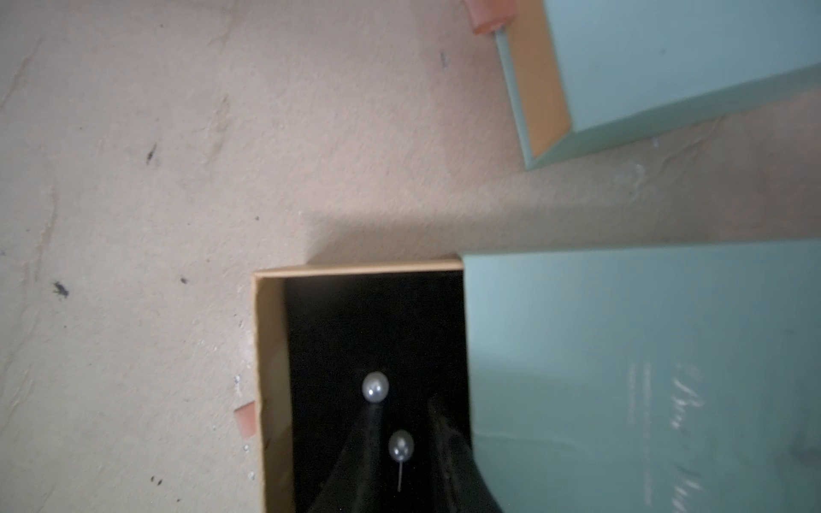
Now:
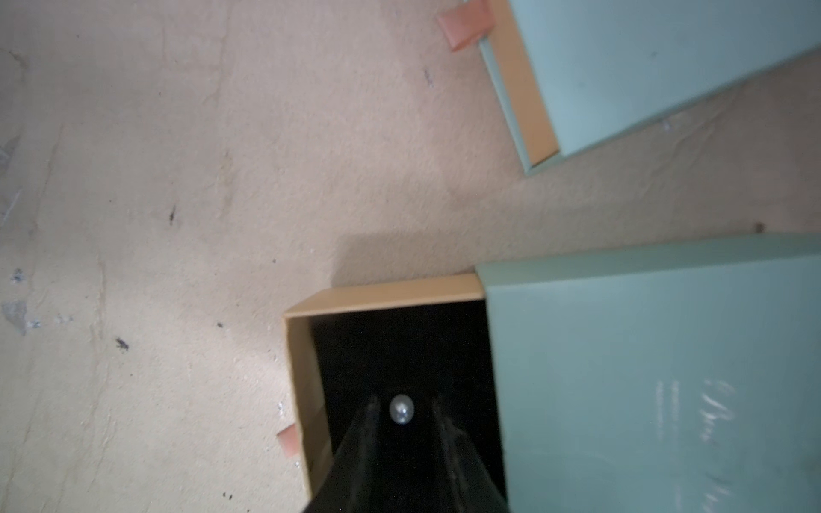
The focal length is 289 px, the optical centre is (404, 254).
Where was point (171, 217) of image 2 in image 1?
[149, 156]
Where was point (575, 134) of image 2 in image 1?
[588, 112]
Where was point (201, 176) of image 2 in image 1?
[192, 117]
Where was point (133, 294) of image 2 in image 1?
[86, 234]
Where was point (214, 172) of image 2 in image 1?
[207, 115]
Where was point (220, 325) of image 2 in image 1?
[183, 280]
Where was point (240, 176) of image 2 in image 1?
[235, 124]
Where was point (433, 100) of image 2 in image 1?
[445, 82]
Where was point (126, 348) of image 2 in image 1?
[65, 294]
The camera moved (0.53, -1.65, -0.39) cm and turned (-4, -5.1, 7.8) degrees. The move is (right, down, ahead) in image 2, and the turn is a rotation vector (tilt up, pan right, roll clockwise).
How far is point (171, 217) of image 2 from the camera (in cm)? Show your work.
Match in image 1: (149, 156)
Lens distortion: small
Without the rotation = (149, 156) rotated by (4, 5.1, -7.8) degrees = (175, 173)
Shift in y = 173 - 217 = -44 px
Pixels from centre = 173 - 254 = -81 px
Depth = (focal length * move down - pixels from centre * move ahead) / shift = (289 * (-1.65) - (-81) * (-0.39)) / (-44) = (-476.85 - 31.59) / (-44) = -508.44 / (-44) = 11.6 cm
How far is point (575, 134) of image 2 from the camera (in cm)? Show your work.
Match in image 1: (588, 112)
Lens distortion: small, but non-square pixels can throw off triangulation
Depth: about 6.6 cm
